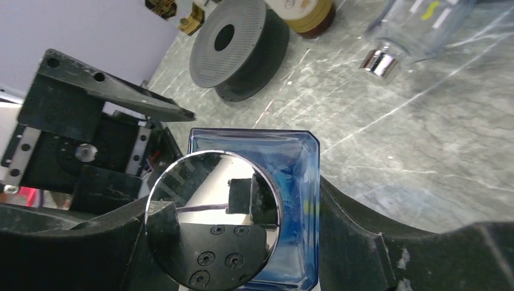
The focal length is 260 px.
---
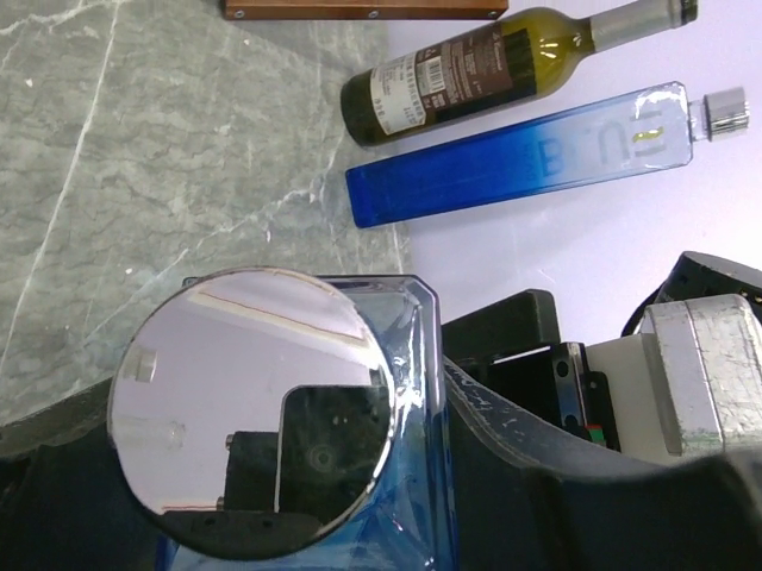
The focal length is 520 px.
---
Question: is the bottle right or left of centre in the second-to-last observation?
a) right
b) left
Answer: a)

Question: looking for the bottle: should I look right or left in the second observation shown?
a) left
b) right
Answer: b)

